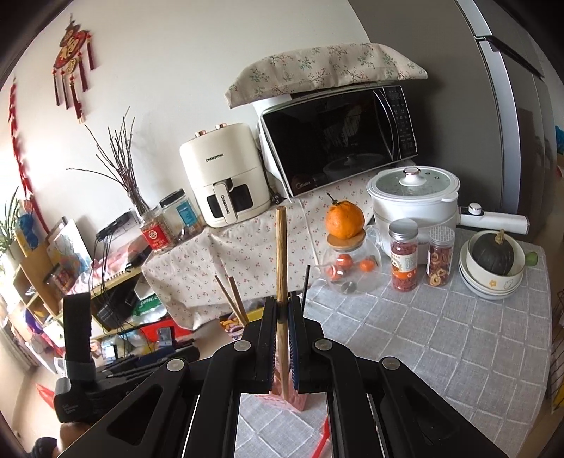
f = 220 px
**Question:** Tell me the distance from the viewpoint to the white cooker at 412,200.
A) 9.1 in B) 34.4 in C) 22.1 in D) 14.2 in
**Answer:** D

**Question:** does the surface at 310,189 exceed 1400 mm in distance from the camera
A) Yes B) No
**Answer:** B

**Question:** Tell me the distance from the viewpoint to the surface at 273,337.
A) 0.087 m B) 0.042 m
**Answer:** A

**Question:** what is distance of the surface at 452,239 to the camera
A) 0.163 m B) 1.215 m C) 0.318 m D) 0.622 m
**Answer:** C

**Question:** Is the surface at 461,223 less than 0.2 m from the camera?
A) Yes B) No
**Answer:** B

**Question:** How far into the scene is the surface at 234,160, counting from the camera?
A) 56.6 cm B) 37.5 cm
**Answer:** A

